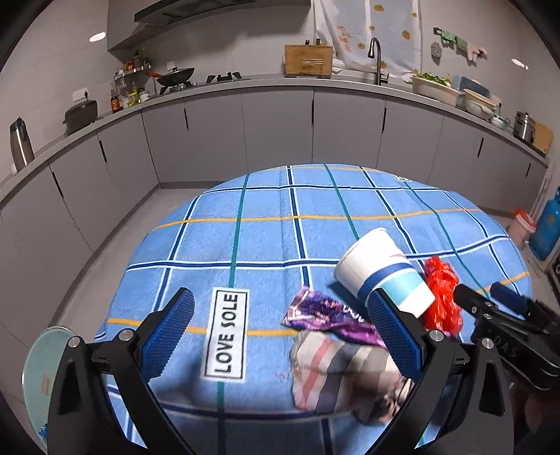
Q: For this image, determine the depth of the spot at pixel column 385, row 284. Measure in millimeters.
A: About 159 millimeters
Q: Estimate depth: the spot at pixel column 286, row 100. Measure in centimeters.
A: About 108.6 centimeters
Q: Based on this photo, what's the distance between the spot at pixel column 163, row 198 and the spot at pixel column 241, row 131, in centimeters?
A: About 83.1 centimeters
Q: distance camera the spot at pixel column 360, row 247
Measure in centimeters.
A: About 17.9 centimeters
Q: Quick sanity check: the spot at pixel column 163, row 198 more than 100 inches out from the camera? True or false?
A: False
